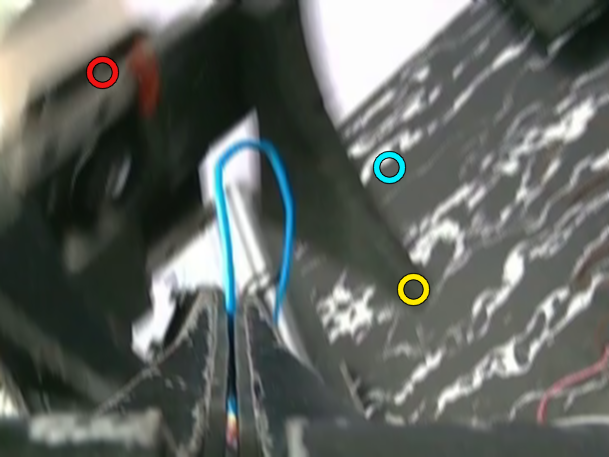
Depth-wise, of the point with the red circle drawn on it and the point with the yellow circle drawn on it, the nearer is the point with the red circle drawn on it.
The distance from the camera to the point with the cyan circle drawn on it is 70.7 cm.
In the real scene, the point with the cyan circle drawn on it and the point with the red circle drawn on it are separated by 54.3 cm, point to point.
